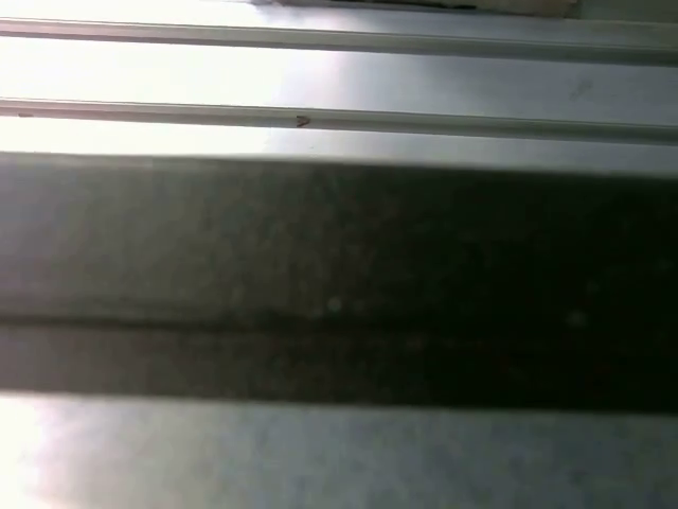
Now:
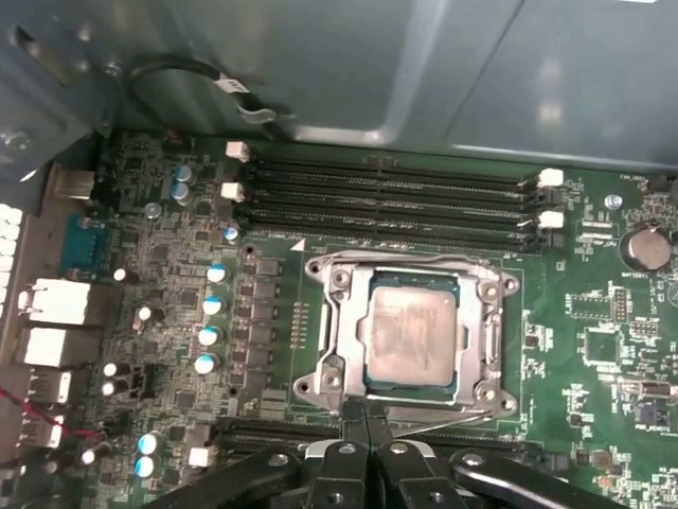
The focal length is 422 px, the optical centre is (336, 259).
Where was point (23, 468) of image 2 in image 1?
out of view
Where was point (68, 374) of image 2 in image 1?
out of view
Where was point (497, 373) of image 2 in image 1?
out of view
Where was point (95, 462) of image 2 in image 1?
out of view
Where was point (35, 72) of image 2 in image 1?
out of view
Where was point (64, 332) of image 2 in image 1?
out of view
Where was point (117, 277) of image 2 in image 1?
out of view
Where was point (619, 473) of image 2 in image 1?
out of view
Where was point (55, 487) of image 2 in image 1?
out of view
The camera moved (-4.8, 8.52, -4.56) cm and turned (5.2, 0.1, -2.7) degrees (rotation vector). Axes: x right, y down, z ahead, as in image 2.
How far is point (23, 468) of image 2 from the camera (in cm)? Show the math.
Same point in image 1: out of view, so can't triangulate
Depth ~ 17.0 cm
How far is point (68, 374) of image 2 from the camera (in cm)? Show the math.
Same point in image 1: out of view, so can't triangulate
Depth ~ 17.7 cm
